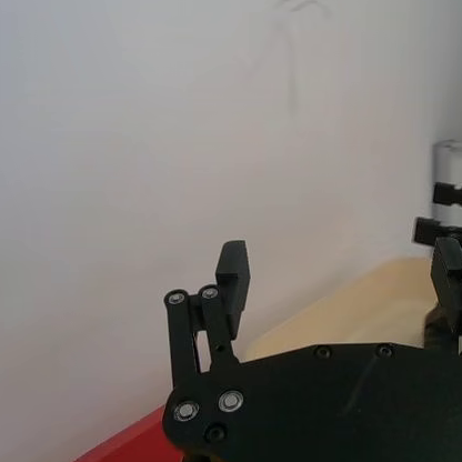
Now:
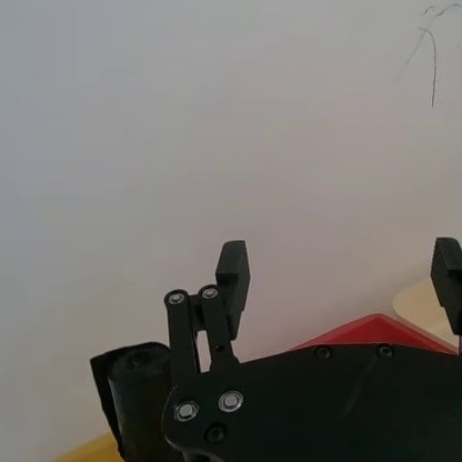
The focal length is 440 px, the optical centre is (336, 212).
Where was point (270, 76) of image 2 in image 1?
[62, 63]
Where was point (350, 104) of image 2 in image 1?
[186, 109]
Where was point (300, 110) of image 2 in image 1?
[113, 113]
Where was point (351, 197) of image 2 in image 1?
[192, 224]
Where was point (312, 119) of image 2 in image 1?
[132, 125]
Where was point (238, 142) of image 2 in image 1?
[10, 155]
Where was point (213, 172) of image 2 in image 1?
out of view
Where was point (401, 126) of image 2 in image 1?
[254, 136]
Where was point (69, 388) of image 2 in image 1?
out of view
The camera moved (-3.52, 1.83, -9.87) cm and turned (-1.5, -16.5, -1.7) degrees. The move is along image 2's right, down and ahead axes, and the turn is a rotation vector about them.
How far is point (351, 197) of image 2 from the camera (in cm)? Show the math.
In image 1: (192, 224)
Lens distortion: small
Without the rotation = (192, 224) rotated by (1.5, 16.5, 1.7) degrees = (323, 210)
Parallax in x = 323 - 351 = -28 px
Pixels from centre = 323 - 336 = -13 px
Depth = (focal length * move right - pixels from centre * move ahead) / parallax = (440 * (-3.52) - (-13) * (-9.87)) / (-28) = (-1548.8 - 128.31) / (-28) = -1677.11 / (-28) = 59.9 cm
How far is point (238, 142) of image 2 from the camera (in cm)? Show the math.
In image 1: (10, 155)
Lens distortion: too large to triangulate
Depth by eye ≈ 48.7 cm
